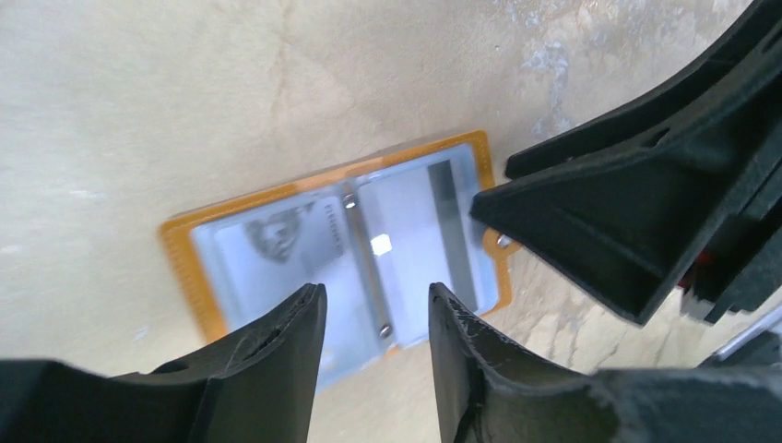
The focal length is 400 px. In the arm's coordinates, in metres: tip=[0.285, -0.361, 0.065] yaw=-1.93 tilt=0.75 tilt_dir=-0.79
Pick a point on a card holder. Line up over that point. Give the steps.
Card holder: pixel (365, 230)
Going straight down, the gripper lands at: (348, 265)
Offset right in the picture ≈ 0.009 m
Offset up in the picture ≈ 0.017 m
Picture right, in the arm's axes = (cos(yaw), sin(yaw)) = (cos(-1.93), sin(-1.93)) = (-0.352, -0.936)
Picture up, in the arm's axes = (-sin(yaw), cos(yaw)) = (0.936, -0.352)
Move = offset right × picture right + offset up × picture up = 0.009 × (-0.352, -0.936) + 0.017 × (0.936, -0.352) = (0.013, -0.014) m
Goal = tip + move = (0.285, -0.361) + (0.013, -0.014) = (0.298, -0.375) m
Distance to move = √(0.013² + (-0.014)²) = 0.019 m
Lined up before moving (within 0.02 m)? 0.019 < 0.02, so yes
